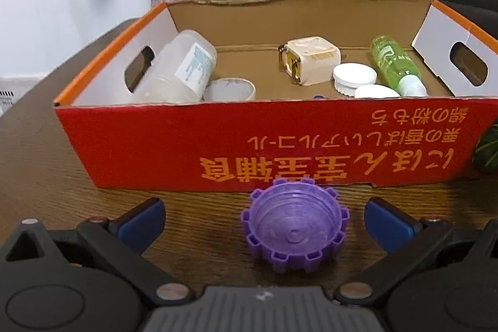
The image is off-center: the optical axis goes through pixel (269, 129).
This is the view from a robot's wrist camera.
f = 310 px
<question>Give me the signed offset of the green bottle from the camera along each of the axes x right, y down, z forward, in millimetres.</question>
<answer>(122, -46, 265)</answer>
